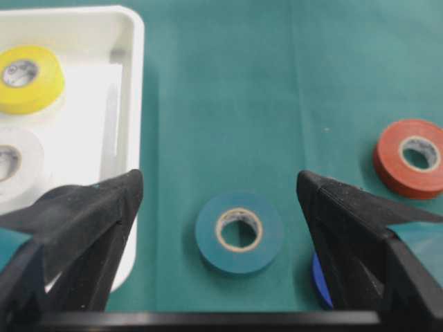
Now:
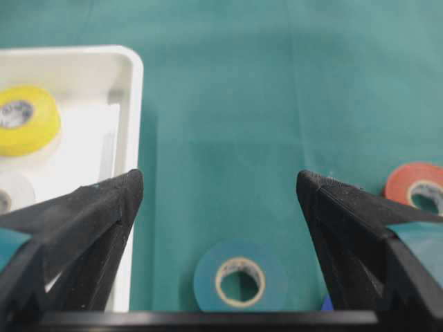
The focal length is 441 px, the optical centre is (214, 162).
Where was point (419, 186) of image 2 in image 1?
[411, 141]
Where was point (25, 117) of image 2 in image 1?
[31, 76]
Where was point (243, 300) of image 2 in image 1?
[242, 246]
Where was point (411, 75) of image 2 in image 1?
[407, 35]
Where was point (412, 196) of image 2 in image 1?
[404, 150]
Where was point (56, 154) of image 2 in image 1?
[61, 112]
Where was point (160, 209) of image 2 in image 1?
[163, 164]
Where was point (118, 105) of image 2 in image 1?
[120, 66]
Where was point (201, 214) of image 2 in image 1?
[202, 169]
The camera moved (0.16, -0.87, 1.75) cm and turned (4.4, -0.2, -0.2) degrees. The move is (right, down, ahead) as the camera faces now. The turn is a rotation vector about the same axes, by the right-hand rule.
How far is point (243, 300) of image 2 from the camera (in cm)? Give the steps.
In image 1: (242, 246)
Lens distortion: small
With the camera's turn undone = (242, 246) rotated by (-4.4, 0.2, 0.2) degrees = (244, 282)
Disparity in y = 282 - 300 = -18 px
Pixels from centre = 282 - 162 = 120 px
Depth = (focal length * move down - pixels from centre * move ahead) / disparity = (441 * (-0.87) - 120 * 1.75) / (-18) = (-383.67 - 210) / (-18) = -593.67 / (-18) = 33.0 cm
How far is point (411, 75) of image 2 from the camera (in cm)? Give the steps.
In image 1: (407, 35)
Lens distortion: small
With the camera's turn undone = (407, 35) rotated by (-4.4, 0.2, 0.2) degrees = (406, 71)
Disparity in x = 406 - 411 = -5 px, too small to triangulate
Estimated depth ≈ 48.0 cm
